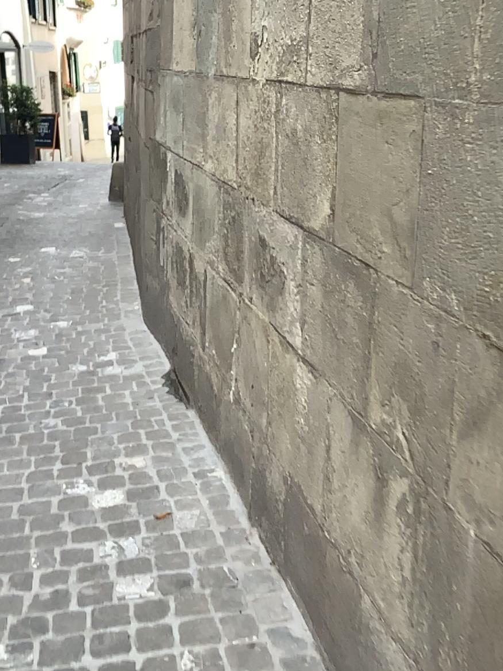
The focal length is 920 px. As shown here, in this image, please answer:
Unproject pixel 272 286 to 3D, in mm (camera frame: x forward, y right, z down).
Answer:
(2633, 59, -142)

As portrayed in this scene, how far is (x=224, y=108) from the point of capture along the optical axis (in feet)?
10.0

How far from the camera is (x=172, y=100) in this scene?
3938mm

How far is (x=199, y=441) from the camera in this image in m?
3.57

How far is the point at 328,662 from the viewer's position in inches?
89.4

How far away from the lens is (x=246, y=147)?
9.32 feet

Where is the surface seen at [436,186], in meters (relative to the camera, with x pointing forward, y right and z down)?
(1.61, 0.32, -0.26)

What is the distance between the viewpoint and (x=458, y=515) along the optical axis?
1580 millimetres

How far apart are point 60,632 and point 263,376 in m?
0.89

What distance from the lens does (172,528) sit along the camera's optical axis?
2.94 meters

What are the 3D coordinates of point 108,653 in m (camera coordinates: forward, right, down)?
(2.36, -0.36, 0.79)

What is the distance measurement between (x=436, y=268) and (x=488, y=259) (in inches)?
7.2

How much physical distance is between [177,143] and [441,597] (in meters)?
2.64

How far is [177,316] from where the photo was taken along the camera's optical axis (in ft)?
13.4

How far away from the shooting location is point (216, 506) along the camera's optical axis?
307 cm
